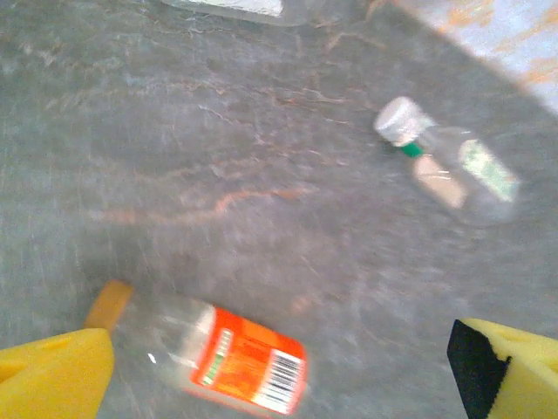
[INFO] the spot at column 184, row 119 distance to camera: 279 mm.
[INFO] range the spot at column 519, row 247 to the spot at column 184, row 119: 430 mm.
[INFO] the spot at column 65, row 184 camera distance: 243 mm.
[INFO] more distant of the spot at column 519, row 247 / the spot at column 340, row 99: The spot at column 519, row 247.
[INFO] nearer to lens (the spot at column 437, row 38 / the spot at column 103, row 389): The spot at column 103, row 389.
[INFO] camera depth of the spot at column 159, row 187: 268 mm.
